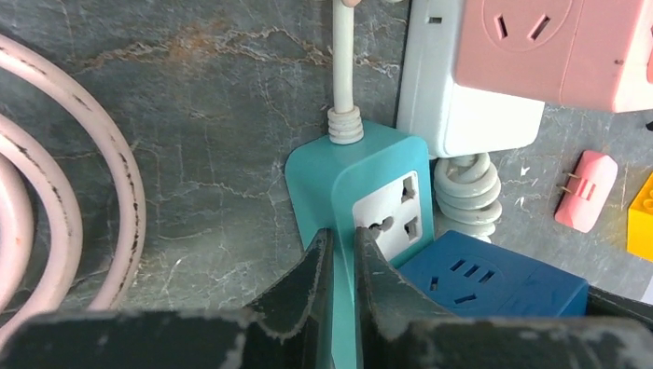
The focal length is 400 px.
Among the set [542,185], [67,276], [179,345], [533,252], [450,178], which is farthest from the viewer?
[533,252]

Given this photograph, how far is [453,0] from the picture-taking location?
0.483ft

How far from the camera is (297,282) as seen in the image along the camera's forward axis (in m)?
0.10

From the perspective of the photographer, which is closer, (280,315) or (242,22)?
(280,315)

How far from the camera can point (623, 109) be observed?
0.11 meters

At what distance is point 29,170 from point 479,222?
0.18 metres

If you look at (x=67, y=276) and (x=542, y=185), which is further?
(x=542, y=185)

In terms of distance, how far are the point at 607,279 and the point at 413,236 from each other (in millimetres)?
466

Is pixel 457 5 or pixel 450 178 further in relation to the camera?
pixel 450 178

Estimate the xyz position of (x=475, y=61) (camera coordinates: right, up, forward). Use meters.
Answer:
(0.054, 0.045, 0.144)

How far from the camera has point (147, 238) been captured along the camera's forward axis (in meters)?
0.14

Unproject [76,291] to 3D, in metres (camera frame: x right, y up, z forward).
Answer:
(-0.079, -0.034, 0.130)

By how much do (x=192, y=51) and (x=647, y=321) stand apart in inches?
6.98

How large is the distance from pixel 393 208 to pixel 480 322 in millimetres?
121

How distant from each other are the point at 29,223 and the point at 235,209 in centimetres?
6.2

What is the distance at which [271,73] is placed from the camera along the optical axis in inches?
5.64

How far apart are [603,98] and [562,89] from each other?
1.2 centimetres

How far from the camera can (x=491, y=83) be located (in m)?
0.14

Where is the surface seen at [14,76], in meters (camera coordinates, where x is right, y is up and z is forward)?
(-0.078, 0.027, 0.104)

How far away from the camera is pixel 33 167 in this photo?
0.10 m

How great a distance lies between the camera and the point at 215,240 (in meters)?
0.15

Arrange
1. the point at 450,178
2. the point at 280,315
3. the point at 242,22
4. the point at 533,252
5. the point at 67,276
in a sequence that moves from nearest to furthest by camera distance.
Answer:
the point at 280,315 → the point at 67,276 → the point at 242,22 → the point at 450,178 → the point at 533,252

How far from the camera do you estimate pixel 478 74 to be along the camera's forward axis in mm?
144
